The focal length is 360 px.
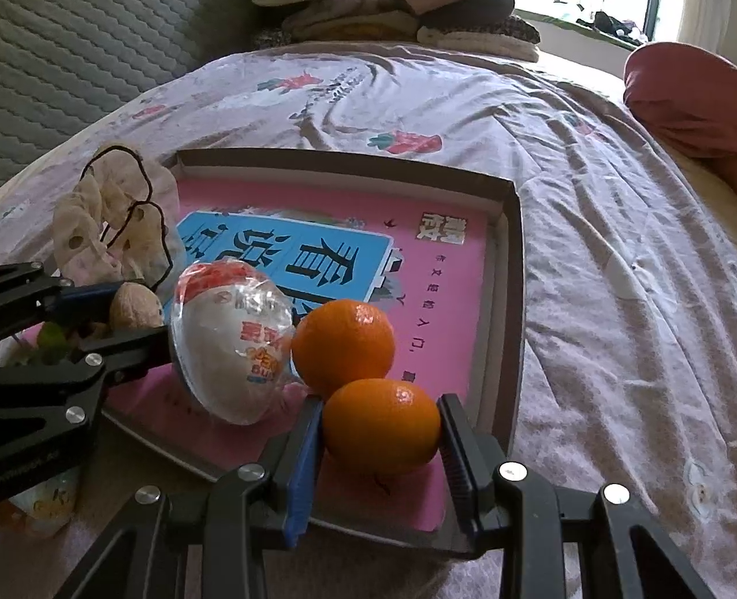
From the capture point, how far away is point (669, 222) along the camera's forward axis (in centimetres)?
24.4

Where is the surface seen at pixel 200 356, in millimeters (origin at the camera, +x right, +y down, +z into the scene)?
(-57, 19, 110)

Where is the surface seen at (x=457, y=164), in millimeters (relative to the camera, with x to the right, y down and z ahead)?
(79, -122, 298)

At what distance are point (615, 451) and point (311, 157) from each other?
274 millimetres

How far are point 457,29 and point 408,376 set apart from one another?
111.1 centimetres

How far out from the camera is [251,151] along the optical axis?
0.890ft

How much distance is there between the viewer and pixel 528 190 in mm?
268

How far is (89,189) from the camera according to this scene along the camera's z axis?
5.49 inches

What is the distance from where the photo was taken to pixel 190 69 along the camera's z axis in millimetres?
810

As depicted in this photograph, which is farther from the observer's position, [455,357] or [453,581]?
[455,357]

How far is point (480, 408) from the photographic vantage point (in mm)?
134

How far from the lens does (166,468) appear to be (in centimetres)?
12.1

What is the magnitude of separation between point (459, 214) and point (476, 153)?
0.121 metres

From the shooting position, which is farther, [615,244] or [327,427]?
[615,244]

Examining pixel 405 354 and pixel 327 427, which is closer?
pixel 327 427

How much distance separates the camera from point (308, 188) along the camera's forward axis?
0.265m

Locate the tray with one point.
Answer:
(512, 279)

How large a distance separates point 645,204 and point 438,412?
0.326 meters
